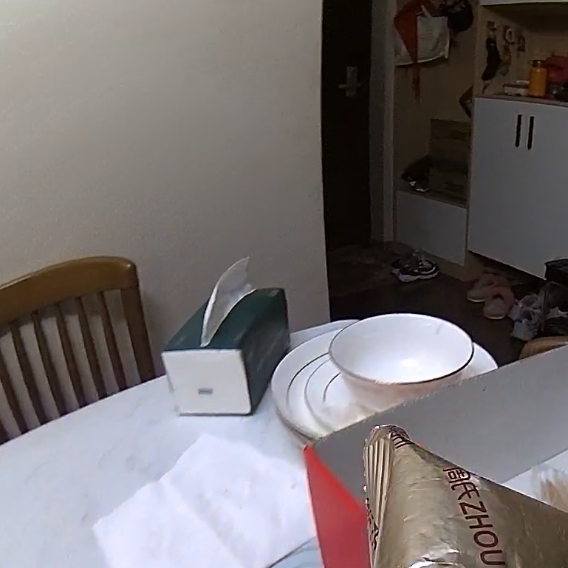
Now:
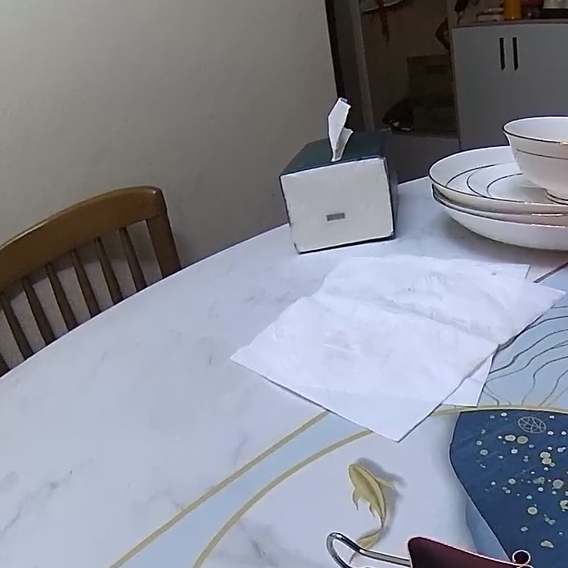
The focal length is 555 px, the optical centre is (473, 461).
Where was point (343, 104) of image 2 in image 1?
[222, 283]
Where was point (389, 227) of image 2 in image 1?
[247, 407]
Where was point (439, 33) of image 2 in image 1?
[463, 100]
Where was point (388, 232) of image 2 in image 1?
[247, 410]
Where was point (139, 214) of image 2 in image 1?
[114, 283]
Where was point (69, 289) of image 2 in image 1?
[51, 339]
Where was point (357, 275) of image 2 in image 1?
[201, 460]
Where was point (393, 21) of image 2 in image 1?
[425, 77]
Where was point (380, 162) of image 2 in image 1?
[237, 353]
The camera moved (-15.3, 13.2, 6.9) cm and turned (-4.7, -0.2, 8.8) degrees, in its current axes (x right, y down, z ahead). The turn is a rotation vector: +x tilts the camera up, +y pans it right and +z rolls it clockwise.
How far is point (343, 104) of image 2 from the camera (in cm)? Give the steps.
In image 1: (222, 283)
Lens distortion: too large to triangulate
Estimated depth ≈ 38.7 cm
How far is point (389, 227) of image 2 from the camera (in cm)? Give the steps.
In image 1: (247, 407)
Lens distortion: too large to triangulate
Estimated depth ≈ 42.3 cm
